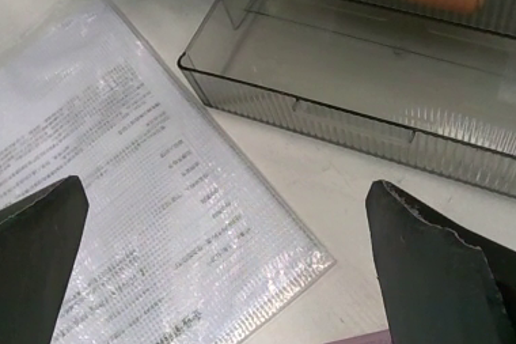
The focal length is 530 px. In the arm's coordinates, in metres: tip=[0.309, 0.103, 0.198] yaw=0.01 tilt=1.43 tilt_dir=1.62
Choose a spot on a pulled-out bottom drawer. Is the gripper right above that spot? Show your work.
Pulled-out bottom drawer: at (397, 99)
Spot straight below the gripper: (305, 324)
Offset right in the picture ≈ 0.068 m
Offset up in the picture ≈ 0.140 m
Picture right, in the arm's axes = (cos(yaw), sin(yaw)) = (cos(0.01), sin(0.01)) = (1.000, 0.010)
Picture up, in the arm's axes = (-sin(yaw), cos(yaw)) = (-0.010, 1.000)
Move = offset right * picture right + offset up * picture up = 0.068 * (1.000, 0.010) + 0.140 * (-0.010, 1.000) = (0.067, 0.141) m
New position = tip + move = (0.309, 0.103) + (0.067, 0.141) = (0.376, 0.244) m
Length of the move = sqrt(0.067^2 + 0.141^2) = 0.156 m
Lined up (within 0.02 m)? 0.156 >= 0.02, so no
